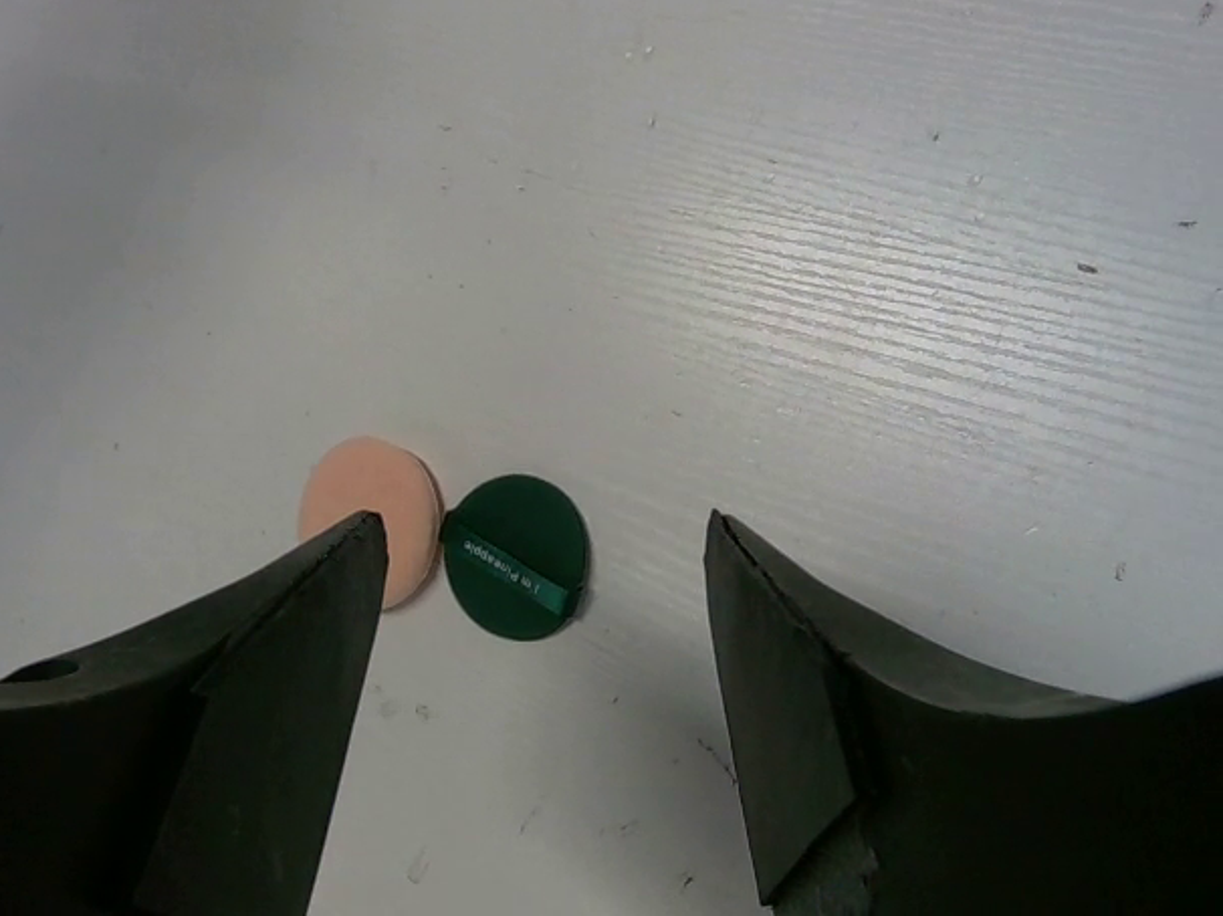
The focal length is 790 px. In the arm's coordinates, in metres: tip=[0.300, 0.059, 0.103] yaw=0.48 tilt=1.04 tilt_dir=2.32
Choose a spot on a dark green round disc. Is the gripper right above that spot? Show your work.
Dark green round disc: pixel (517, 547)
Where the gripper would land: (687, 528)
Gap right in the image ≈ -0.054 m
Gap up in the image ≈ -0.007 m
Image right, in the arm's axes = (cos(yaw), sin(yaw)) = (cos(0.48), sin(0.48)) = (0.887, 0.462)
Image up, in the arm's axes = (-sin(yaw), cos(yaw)) = (-0.462, 0.887)
Move = gap right × image right + gap up × image up = -0.054 × (0.887, 0.462) + (-0.007) × (-0.462, 0.887) = (-0.045, -0.031) m
New position = tip + move = (0.300, 0.059) + (-0.045, -0.031) = (0.255, 0.028) m
Distance to move = √((-0.045)² + (-0.031)²) = 0.055 m
Lined up (within 0.02 m)? 0.055 ≥ 0.02, so no
